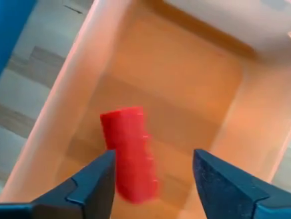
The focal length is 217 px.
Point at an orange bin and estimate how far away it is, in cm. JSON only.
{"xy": [219, 88], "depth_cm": 18.2}
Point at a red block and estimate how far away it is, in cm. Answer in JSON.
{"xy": [131, 155], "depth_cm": 14.4}
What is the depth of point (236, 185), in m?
0.07
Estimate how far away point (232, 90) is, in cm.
18.2
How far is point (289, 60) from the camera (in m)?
0.14
